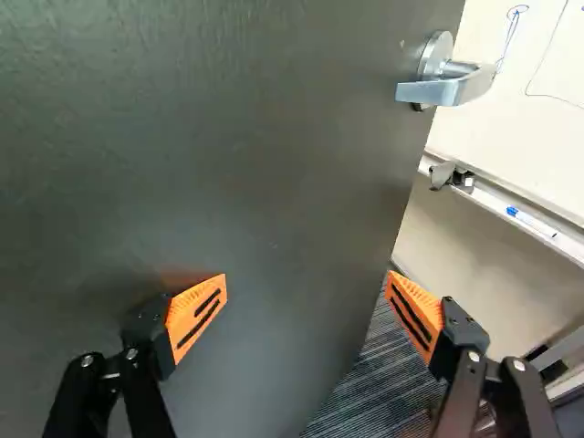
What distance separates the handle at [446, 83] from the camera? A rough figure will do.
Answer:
~19 centimetres
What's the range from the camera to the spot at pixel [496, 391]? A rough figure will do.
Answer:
~10 centimetres
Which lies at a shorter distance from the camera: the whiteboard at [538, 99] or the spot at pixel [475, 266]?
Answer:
the whiteboard at [538, 99]
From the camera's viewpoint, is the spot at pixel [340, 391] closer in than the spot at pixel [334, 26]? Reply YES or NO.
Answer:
NO
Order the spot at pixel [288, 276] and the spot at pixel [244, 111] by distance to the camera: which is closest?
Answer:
the spot at pixel [244, 111]
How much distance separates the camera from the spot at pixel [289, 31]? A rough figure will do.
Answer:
~14 centimetres
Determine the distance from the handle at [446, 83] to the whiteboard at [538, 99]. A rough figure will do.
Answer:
~53 centimetres
